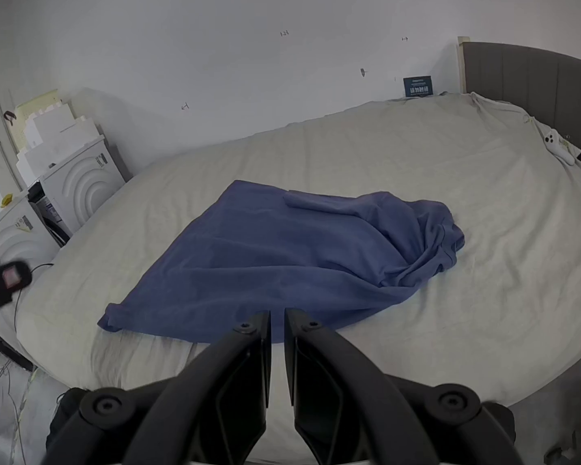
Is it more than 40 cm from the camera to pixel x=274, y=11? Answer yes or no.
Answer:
yes
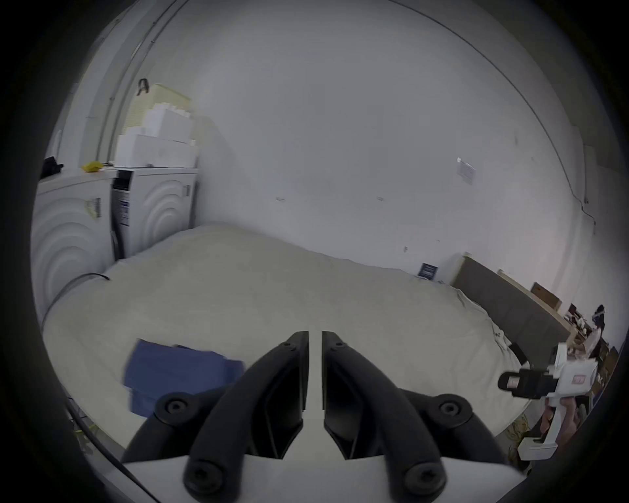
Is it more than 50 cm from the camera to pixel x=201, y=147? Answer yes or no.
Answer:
yes
